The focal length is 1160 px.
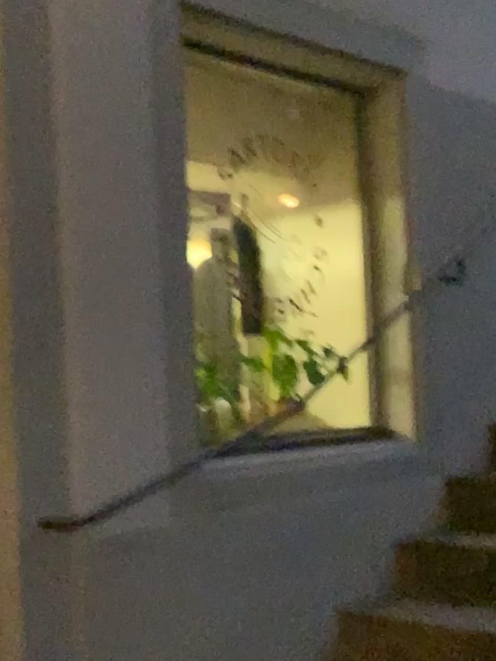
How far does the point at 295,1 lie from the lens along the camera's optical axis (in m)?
3.54

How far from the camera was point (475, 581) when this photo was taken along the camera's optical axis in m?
3.59

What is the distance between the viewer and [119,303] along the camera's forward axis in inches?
114

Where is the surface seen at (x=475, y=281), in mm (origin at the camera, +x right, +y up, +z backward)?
(820, 178, -4223)

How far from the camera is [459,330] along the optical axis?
413 centimetres

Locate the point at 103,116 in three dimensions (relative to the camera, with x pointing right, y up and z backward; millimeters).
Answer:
(-359, 530, -2904)

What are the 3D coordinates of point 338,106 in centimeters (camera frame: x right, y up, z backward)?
(32, 80, -418)

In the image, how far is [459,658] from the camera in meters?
3.26

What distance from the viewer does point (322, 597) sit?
3474 mm

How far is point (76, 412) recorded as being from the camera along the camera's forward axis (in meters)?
2.77

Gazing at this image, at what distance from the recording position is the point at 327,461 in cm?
351

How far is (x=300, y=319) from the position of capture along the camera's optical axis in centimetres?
406
